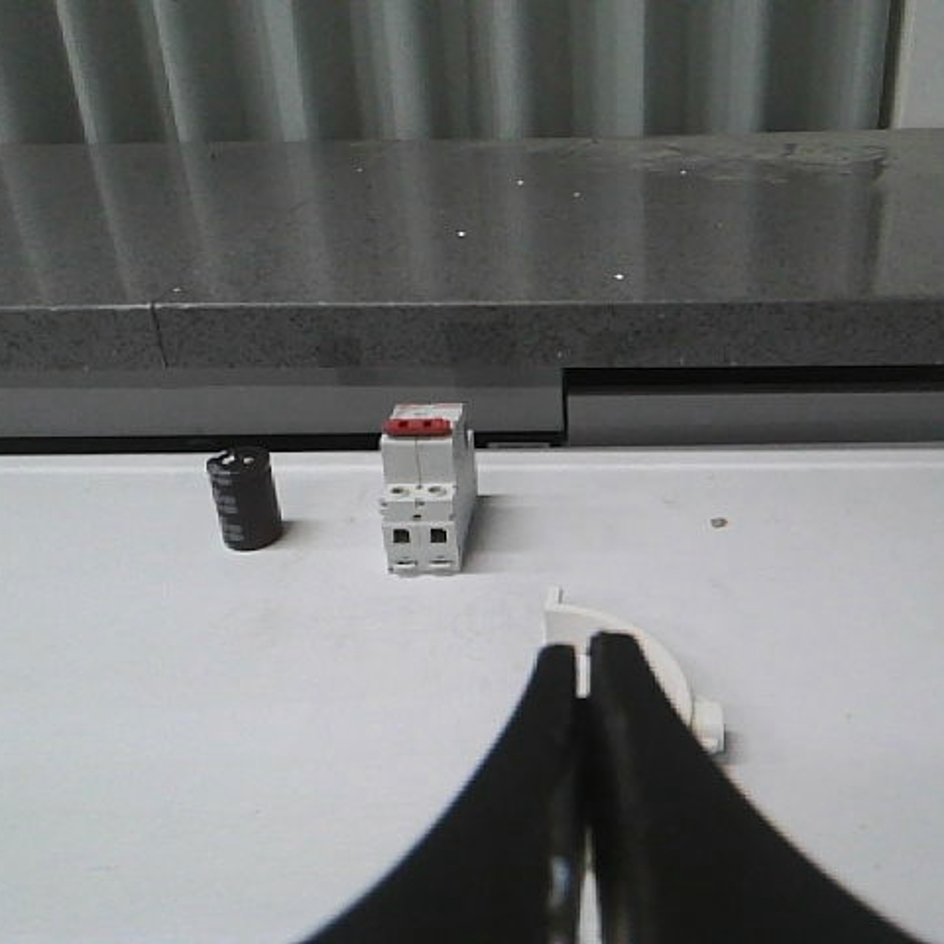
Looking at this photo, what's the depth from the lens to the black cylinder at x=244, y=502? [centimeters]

around 48.5 cm

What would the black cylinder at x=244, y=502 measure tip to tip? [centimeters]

around 5.3 cm

